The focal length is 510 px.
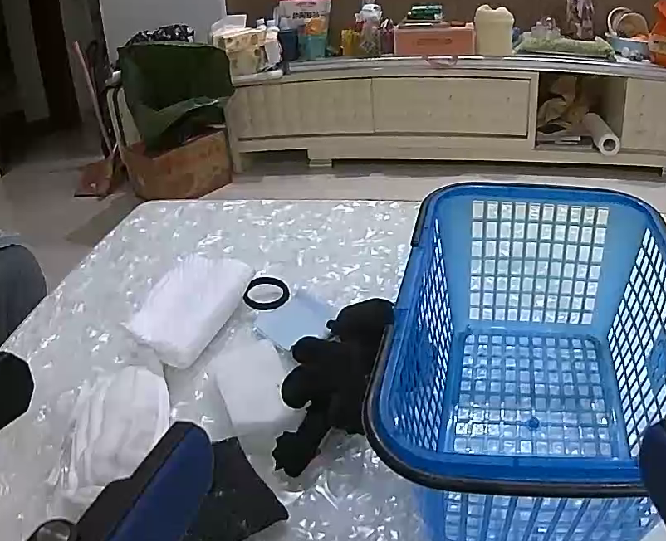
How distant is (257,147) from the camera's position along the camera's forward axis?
1.856 m

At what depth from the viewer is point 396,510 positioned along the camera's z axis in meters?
0.298

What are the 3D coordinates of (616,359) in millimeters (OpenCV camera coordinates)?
(217, 70, 346)

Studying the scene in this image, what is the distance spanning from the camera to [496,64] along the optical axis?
1.460 metres

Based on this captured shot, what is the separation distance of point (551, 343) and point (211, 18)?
2047 millimetres

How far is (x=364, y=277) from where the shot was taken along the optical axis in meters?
0.519

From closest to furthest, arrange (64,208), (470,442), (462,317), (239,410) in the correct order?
(470,442), (239,410), (462,317), (64,208)

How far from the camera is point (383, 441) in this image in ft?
0.644

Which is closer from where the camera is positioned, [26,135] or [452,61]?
[452,61]

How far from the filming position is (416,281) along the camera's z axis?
292mm

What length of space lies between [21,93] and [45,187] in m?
1.699

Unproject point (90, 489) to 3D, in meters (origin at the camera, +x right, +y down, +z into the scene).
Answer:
(-0.181, 0.153, 0.313)

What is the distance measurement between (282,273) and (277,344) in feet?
0.397

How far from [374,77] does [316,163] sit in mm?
394

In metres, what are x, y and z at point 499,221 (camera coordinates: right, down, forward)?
(0.126, -0.037, 0.372)

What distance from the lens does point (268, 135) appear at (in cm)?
182.0

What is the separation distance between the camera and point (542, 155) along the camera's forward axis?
5.271 feet

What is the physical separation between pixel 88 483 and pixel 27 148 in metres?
3.549

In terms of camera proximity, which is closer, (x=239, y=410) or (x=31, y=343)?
(x=239, y=410)

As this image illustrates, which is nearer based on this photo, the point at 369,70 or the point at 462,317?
the point at 462,317

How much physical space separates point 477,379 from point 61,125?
3.755 meters

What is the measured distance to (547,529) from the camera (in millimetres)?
214

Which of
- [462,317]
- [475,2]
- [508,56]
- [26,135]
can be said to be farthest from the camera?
[26,135]
